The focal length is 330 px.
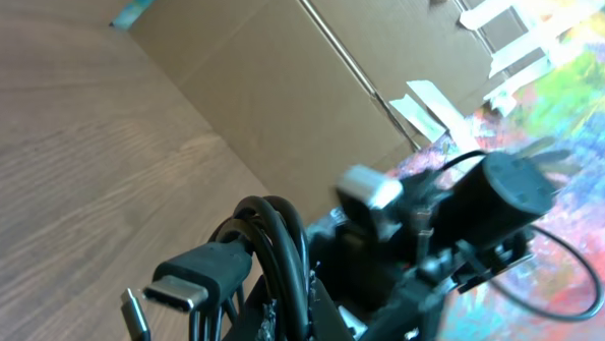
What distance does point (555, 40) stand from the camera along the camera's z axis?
2.911 ft

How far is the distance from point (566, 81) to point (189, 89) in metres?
1.067

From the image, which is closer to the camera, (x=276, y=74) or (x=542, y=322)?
(x=276, y=74)

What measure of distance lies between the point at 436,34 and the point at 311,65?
0.346m

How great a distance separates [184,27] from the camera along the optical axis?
3.060 feet

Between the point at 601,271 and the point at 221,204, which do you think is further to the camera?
the point at 601,271

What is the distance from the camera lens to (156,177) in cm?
64.2

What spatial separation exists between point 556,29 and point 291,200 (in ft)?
2.847

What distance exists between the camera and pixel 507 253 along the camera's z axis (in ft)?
0.991

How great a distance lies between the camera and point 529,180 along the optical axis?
248mm

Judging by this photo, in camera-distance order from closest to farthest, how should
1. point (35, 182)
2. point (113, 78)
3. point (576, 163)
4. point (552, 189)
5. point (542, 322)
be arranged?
point (552, 189)
point (35, 182)
point (113, 78)
point (576, 163)
point (542, 322)

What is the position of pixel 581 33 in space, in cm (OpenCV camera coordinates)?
(73.0, -36.0, 87.8)

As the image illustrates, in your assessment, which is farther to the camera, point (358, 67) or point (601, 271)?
point (601, 271)

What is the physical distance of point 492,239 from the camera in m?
0.251

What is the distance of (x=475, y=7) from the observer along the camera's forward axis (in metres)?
0.873

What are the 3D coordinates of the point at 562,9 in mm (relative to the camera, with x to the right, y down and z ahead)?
(672, -415, 865)

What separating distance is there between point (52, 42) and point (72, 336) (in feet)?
1.883

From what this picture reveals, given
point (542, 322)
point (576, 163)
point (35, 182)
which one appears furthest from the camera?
point (542, 322)

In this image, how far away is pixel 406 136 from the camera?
0.987 meters

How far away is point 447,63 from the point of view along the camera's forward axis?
919mm

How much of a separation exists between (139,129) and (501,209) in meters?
0.684

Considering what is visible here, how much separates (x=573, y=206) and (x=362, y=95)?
0.739 m

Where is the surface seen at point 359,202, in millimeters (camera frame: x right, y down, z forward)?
(36, 20, 211)
